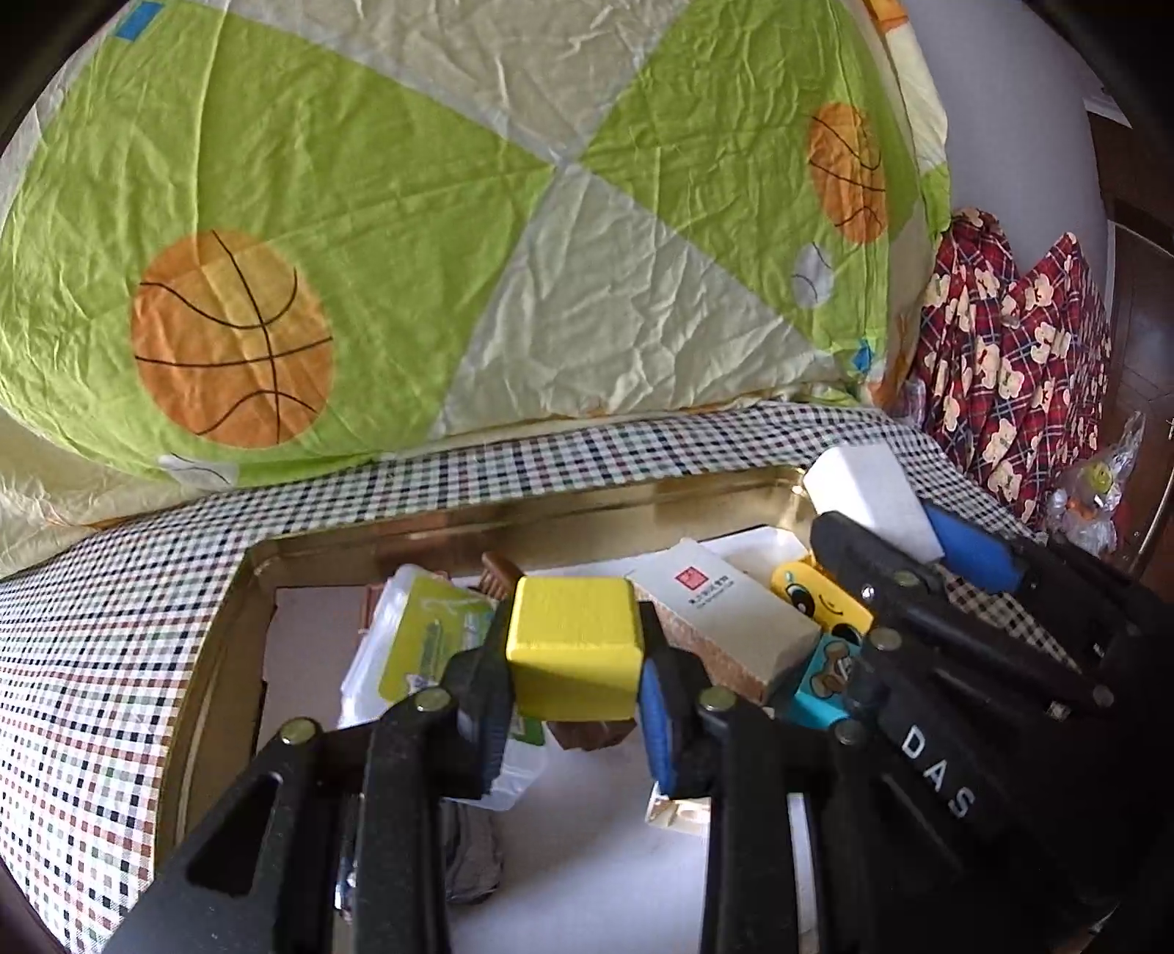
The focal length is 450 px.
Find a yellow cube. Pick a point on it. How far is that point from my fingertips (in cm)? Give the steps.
Where the fingertips would meet: at (573, 618), depth ≈ 13.1 cm
Yellow cube: at (572, 643), depth ≈ 9.2 cm
Forward = object depth - fingertip depth = 9.2 - 13.1 = -3.9 cm
Right of the fingertips ≈ 0.0 cm
Down from the fingertips ≈ -0.5 cm
Distance = sqrt(forward^2 + right^2 + down^2) = sqrt((-3.9)^2 + 0.0^2 + (-0.5)^2) = 3.9 cm
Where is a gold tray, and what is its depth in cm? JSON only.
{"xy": [633, 518], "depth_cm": 21.6}
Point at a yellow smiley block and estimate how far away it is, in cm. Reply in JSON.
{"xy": [800, 584], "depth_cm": 16.4}
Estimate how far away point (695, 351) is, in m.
0.345
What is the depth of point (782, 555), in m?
0.224
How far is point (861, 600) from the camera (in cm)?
9.8
